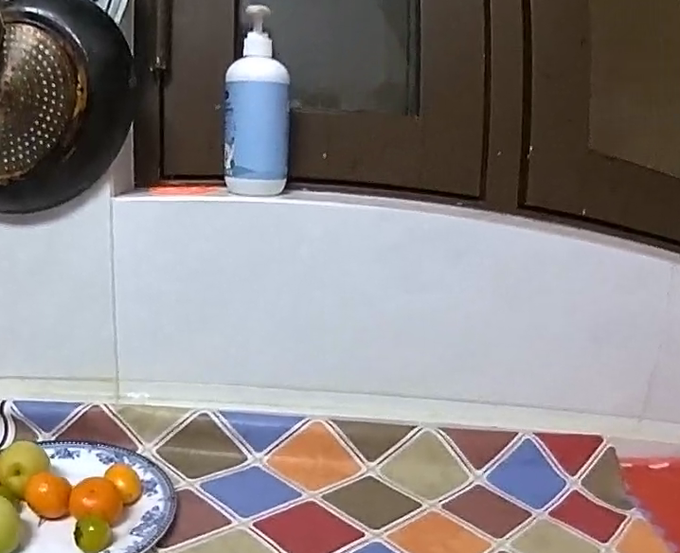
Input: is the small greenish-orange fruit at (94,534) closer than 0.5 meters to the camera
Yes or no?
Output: yes
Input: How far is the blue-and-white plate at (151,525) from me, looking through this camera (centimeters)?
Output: 39.1 centimeters.
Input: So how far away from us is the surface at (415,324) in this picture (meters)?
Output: 0.569 meters from the camera.
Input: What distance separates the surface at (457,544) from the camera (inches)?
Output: 17.0 inches or so.
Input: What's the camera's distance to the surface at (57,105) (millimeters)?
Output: 455 millimeters.
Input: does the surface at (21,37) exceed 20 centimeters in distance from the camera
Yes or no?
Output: yes
